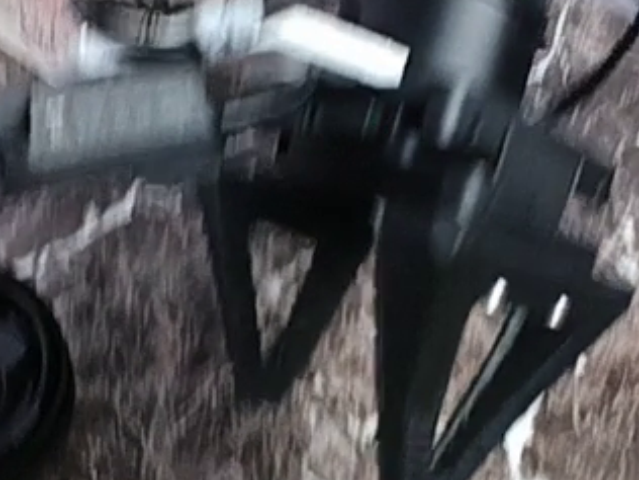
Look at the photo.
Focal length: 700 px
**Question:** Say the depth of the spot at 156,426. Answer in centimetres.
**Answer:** Roughly 27.6 centimeters.

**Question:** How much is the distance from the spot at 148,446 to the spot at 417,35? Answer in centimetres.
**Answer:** Roughly 19.4 centimeters.

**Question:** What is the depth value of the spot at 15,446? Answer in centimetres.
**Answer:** Roughly 21.8 centimeters.

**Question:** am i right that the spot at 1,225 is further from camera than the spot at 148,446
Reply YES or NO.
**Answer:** YES.

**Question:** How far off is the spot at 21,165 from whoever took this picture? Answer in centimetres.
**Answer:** Roughly 12.3 centimeters.

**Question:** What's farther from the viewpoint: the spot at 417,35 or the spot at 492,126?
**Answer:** The spot at 417,35.

